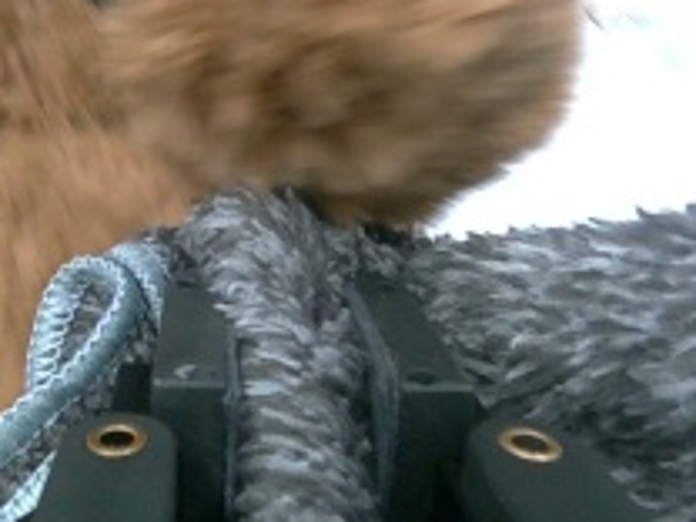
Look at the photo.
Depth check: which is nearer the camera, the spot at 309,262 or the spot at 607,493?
The spot at 607,493
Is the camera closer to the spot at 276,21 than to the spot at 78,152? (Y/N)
Y
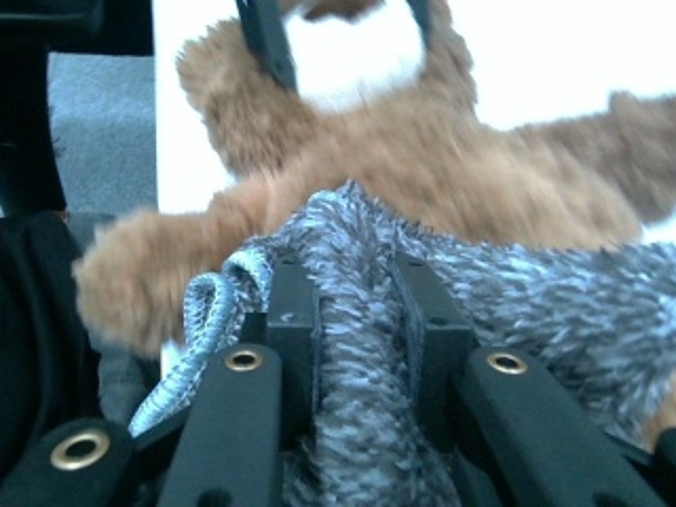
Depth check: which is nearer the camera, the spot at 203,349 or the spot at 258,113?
The spot at 203,349
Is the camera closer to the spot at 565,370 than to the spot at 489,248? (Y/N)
Y
